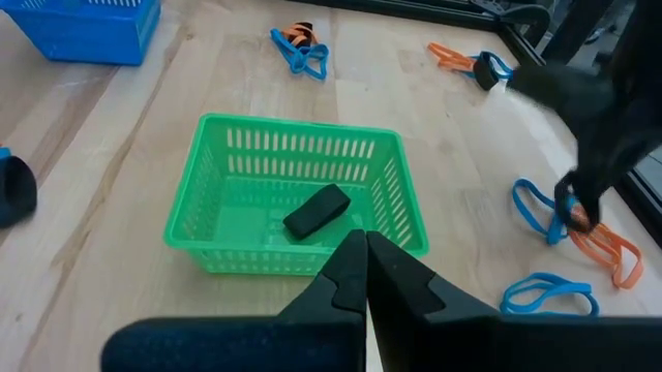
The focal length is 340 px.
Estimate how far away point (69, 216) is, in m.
0.235
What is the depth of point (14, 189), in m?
0.225
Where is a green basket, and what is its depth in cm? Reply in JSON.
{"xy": [263, 160], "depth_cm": 27.2}
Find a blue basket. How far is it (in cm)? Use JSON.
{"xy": [97, 31], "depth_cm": 31.7}
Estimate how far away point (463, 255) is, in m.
0.271
